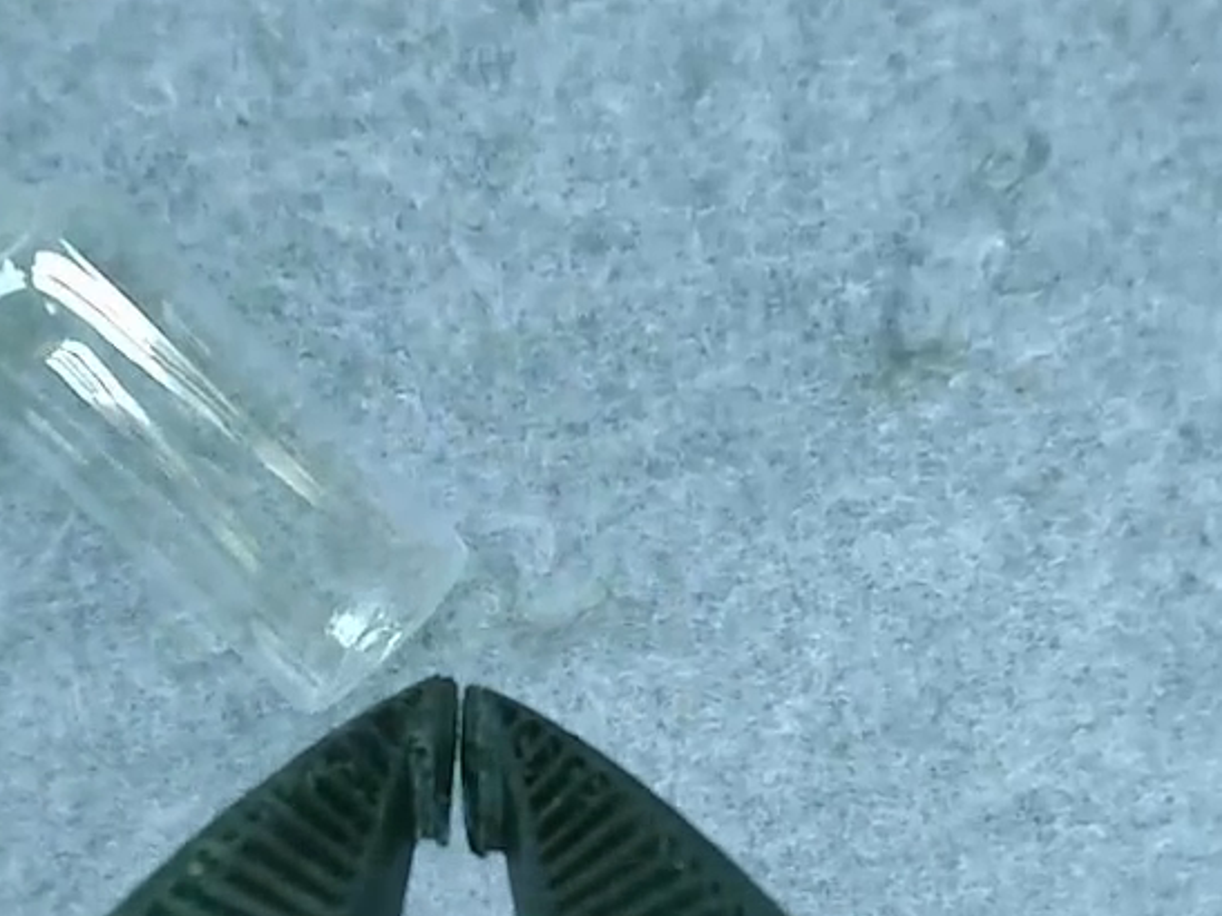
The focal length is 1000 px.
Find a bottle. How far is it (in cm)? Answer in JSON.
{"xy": [166, 409], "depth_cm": 19.1}
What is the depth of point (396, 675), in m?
0.20
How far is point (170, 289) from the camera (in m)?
0.18
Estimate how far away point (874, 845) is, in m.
0.21
